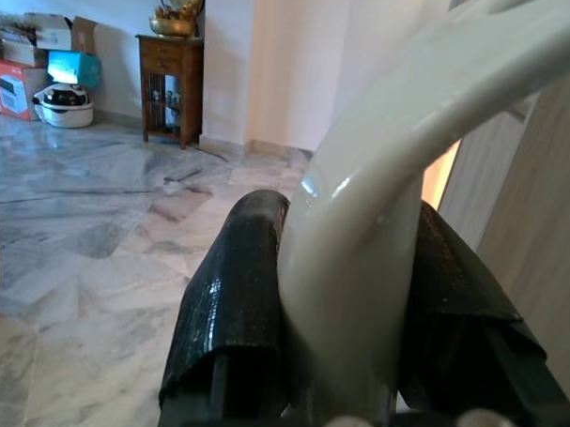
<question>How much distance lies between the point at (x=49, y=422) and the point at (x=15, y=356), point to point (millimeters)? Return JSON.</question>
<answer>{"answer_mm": 223}</answer>
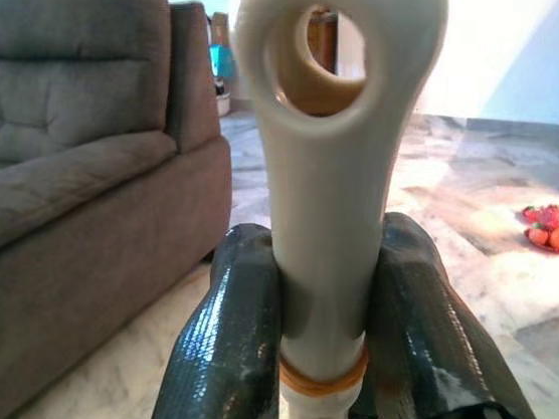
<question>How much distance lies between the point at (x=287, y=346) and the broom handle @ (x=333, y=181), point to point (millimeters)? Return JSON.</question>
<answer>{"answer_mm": 44}</answer>
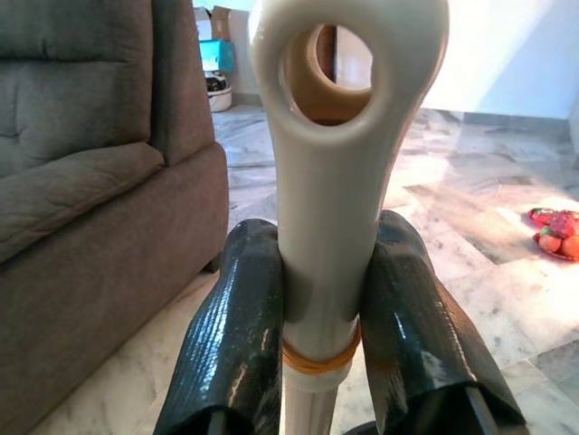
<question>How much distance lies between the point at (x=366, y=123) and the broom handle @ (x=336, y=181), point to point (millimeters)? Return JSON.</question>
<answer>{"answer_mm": 11}</answer>
